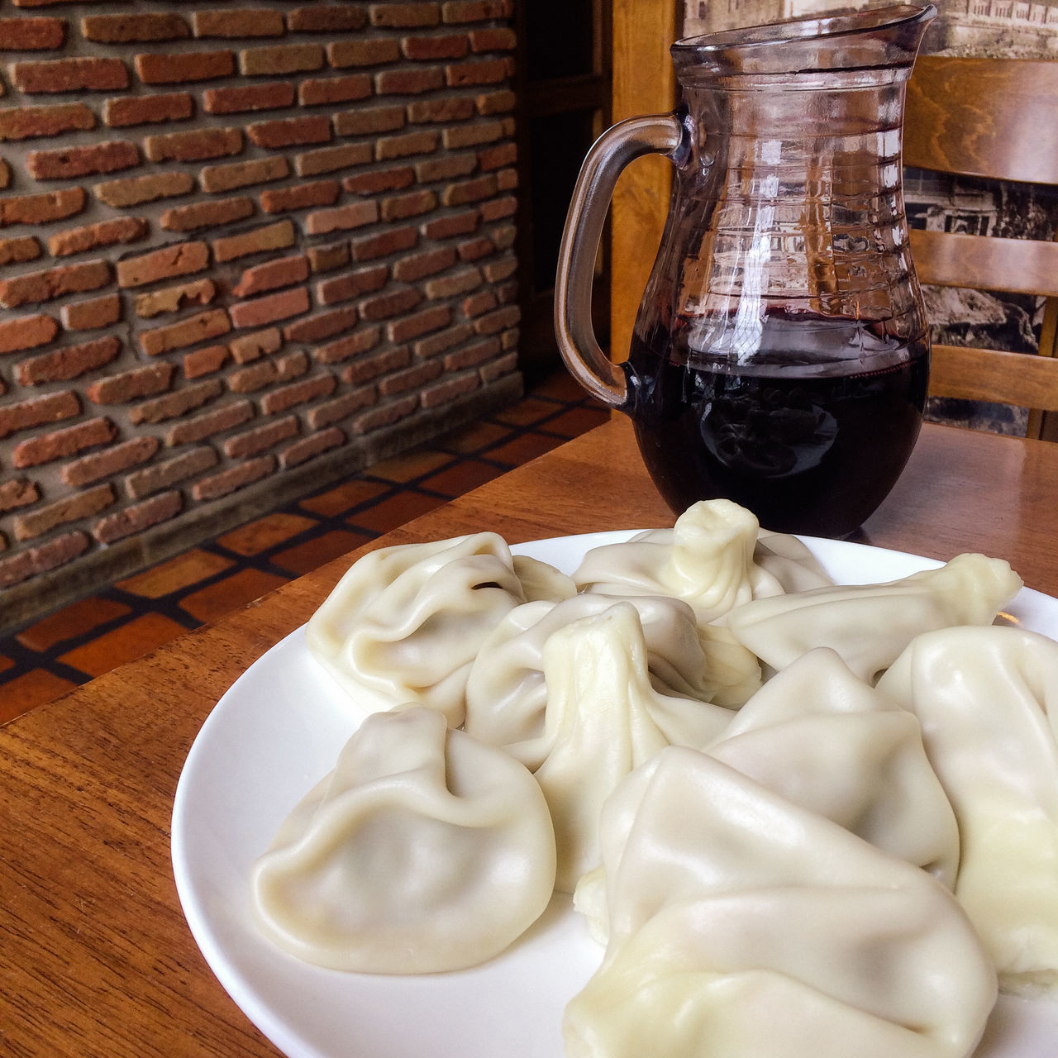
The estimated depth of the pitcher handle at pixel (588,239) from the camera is 64.4cm.
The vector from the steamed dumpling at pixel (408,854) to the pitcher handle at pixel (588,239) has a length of 27.4cm.
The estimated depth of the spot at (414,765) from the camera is 48.3cm.
